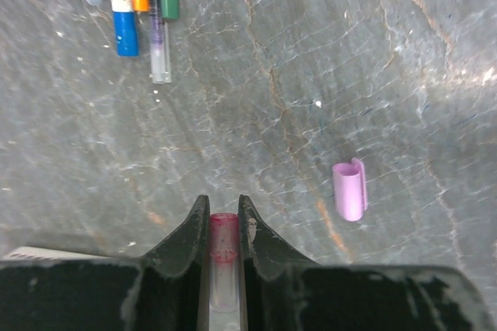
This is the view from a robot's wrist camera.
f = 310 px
[INFO] the pink cap seen at 348,172 real-world length: 0.042 m
[INFO] distance between the blue cap seen at 126,35 and the pink cap seen at 348,172: 0.188 m
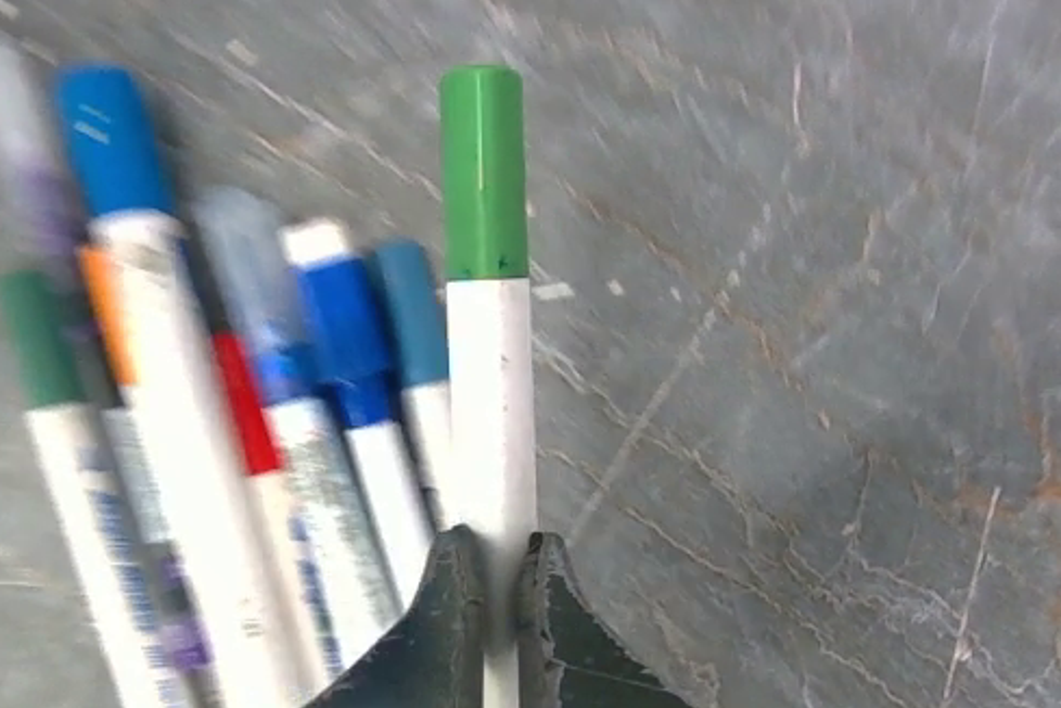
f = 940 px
[INFO] the blue pen cap seen at 111,140 real-world length: 0.030 m
[INFO] distance between the red cap seen at 233,365 and the blue pen cap seen at 111,140: 0.050 m
